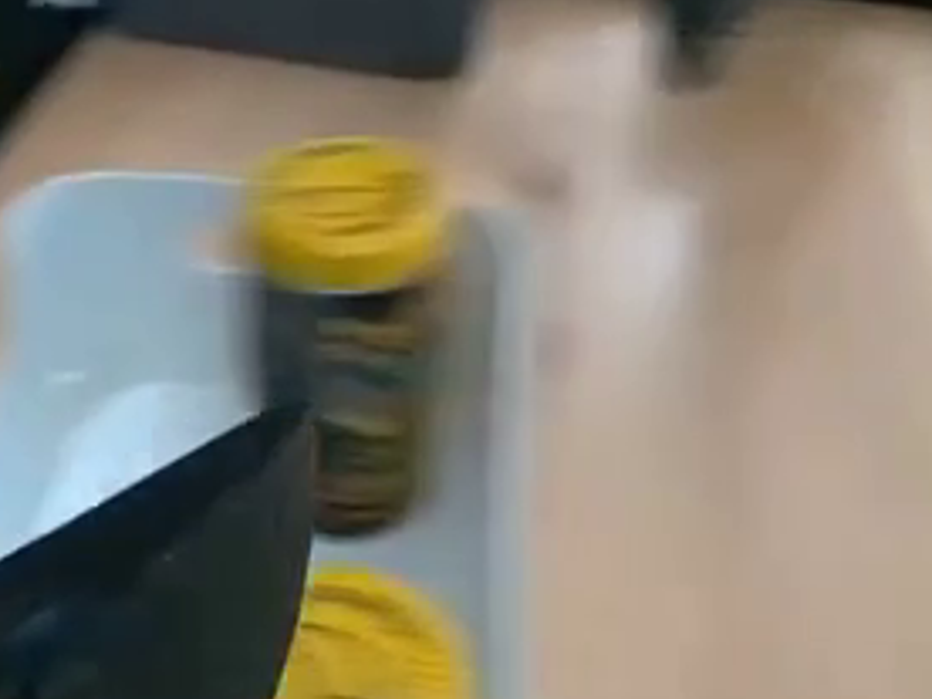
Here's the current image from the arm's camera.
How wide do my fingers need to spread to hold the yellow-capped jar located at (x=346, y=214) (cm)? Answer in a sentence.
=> The yellow-capped jar located at (x=346, y=214) is roughly 4.2 centimeters across.
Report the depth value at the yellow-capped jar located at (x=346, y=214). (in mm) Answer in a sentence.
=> From the lens, the yellow-capped jar located at (x=346, y=214) is about 255 millimeters away.
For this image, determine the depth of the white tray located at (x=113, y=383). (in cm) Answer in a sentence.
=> From the viewpoint of this photo, the white tray located at (x=113, y=383) is 34.5 centimeters away.
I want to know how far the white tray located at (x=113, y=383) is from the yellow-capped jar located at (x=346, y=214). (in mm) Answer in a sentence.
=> The actual distance between the white tray located at (x=113, y=383) and the yellow-capped jar located at (x=346, y=214) is close to 135 millimeters.
